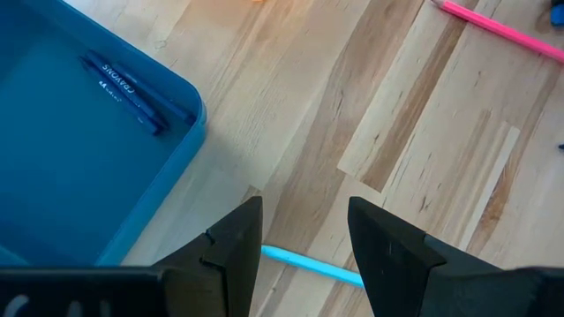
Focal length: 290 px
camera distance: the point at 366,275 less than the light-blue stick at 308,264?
yes
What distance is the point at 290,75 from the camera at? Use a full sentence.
The distance between the camera and the point at 290,75 comes out to 24.8 centimeters.
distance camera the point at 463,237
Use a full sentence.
Seen from the camera, the point at 463,237 lies at a depth of 24.5 centimeters.
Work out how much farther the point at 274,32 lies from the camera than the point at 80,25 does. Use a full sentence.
Seen from the camera, the point at 274,32 lies further off than the point at 80,25 by about 4.9 centimeters.
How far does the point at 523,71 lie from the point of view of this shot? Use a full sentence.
The distance between the lens and the point at 523,71 is 26.1 centimeters.
